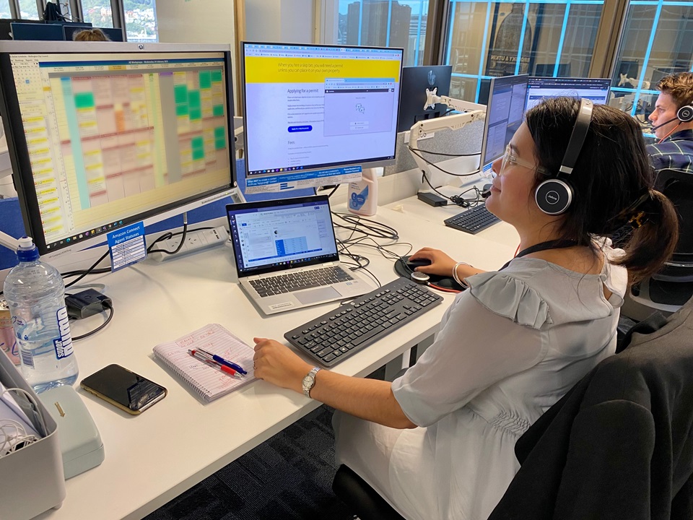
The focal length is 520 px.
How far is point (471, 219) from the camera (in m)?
1.835
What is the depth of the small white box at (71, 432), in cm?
73.8
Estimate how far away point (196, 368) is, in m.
0.974
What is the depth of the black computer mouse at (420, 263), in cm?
141.7
